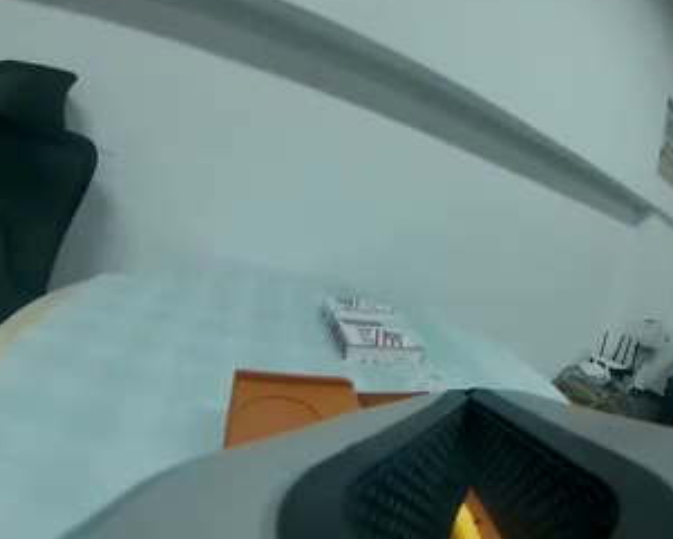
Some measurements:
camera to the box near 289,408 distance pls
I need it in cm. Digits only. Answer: 35.9
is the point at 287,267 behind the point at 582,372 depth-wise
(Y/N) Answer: N.
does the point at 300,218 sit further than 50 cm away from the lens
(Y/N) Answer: Y.
